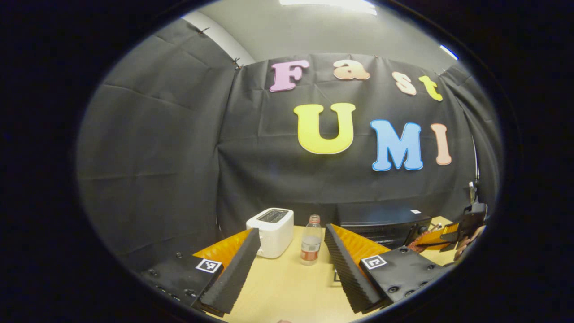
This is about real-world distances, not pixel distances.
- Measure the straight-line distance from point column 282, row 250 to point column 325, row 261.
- The vector from point column 282, row 250 to point column 325, row 261 has a length of 184 mm.
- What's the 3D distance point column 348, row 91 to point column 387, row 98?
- The direct distance between point column 348, row 91 and point column 387, row 98 works out to 276 mm.
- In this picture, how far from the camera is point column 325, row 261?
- The distance between the lens and point column 325, row 261 is 417 mm.
